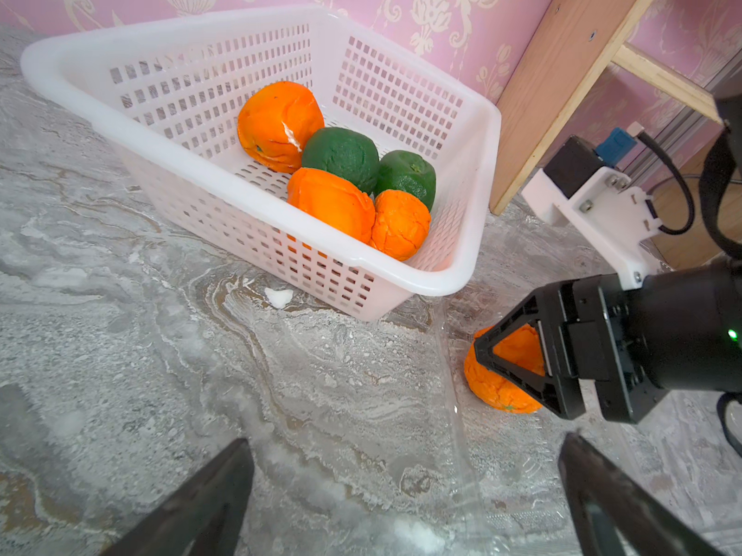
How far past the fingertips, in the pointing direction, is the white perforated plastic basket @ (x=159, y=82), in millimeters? Around 196mm forward.
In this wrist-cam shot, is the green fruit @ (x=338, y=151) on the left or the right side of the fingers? The green fruit @ (x=338, y=151)? left.
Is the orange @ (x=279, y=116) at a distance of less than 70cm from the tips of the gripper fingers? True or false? True.
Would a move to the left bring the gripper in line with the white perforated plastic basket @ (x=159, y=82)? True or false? True.
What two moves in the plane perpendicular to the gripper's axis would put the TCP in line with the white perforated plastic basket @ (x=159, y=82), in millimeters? Move the gripper 179mm left and 101mm up.
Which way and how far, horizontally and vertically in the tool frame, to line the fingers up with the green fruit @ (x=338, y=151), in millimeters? It's 59mm left and 54mm up.
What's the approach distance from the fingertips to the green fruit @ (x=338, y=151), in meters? The green fruit @ (x=338, y=151): 0.221m.
